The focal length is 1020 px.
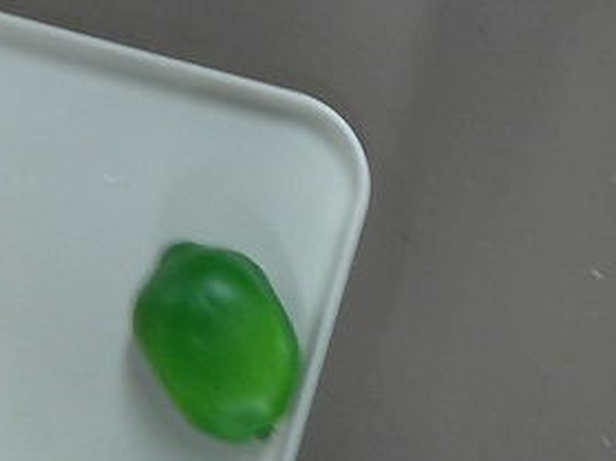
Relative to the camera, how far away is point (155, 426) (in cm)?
39.2

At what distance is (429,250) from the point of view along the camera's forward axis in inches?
15.28

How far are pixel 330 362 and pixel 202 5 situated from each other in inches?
5.63

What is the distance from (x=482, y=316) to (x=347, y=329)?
0.051 m

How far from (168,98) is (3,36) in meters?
0.064

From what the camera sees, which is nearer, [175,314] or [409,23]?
[175,314]

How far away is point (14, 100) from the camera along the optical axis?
0.390 m

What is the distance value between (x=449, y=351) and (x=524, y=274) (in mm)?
41

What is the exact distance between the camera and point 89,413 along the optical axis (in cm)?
39.3

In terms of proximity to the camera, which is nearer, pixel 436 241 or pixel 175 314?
pixel 175 314

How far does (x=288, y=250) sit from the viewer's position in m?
0.388

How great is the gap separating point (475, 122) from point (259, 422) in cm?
13.5

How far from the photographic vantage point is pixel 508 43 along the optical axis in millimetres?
384

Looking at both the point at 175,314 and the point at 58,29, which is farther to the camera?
the point at 58,29

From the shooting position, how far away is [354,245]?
1.263ft

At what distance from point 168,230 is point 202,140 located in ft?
0.117

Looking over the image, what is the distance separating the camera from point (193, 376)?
347 mm

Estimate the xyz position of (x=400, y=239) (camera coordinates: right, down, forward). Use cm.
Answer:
(3.5, 0.3, 38.8)

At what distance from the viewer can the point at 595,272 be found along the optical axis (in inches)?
15.21

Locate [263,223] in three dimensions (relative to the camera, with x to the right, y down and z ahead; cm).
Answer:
(-1.6, -0.3, 38.8)

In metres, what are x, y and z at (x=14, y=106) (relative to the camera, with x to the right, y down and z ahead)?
(-0.107, -0.046, 0.390)
